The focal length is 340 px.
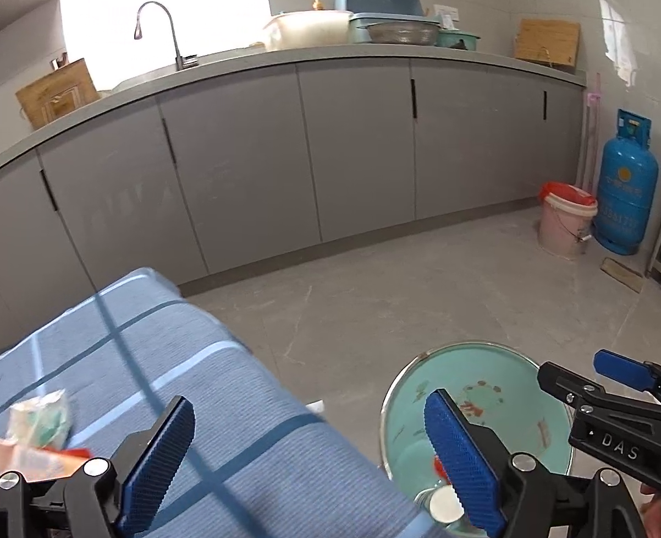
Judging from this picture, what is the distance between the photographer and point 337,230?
4.143 ft

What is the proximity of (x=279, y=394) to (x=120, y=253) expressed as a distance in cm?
102.2

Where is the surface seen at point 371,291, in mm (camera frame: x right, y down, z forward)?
(137, 74, 1125)

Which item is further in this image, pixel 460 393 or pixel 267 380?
pixel 460 393

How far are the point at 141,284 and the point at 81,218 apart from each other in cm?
77.5

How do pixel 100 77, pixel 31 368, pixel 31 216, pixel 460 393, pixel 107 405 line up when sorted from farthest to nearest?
1. pixel 100 77
2. pixel 31 216
3. pixel 460 393
4. pixel 31 368
5. pixel 107 405

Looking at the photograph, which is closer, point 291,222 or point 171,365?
point 171,365

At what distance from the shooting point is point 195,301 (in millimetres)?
1165

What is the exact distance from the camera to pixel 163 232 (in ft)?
3.34

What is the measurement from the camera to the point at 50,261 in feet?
2.90

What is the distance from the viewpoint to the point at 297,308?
3.574 ft

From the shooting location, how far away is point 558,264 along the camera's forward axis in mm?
1168

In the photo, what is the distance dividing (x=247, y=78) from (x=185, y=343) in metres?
0.89

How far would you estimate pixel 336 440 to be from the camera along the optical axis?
0.20 m

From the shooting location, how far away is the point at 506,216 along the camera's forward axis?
4.990ft

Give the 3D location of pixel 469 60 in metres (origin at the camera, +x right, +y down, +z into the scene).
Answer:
(0.548, -0.822, 1.064)

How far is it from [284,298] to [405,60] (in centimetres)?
94.5

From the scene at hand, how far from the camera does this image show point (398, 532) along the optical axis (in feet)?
0.44

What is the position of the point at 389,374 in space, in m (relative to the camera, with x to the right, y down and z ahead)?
(0.155, 0.268, 0.835)

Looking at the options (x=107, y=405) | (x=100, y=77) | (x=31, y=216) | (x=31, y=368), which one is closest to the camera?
(x=107, y=405)

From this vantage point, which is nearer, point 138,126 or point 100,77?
point 138,126

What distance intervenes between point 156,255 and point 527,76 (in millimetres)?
1725

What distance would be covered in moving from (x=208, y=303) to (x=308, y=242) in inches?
16.84
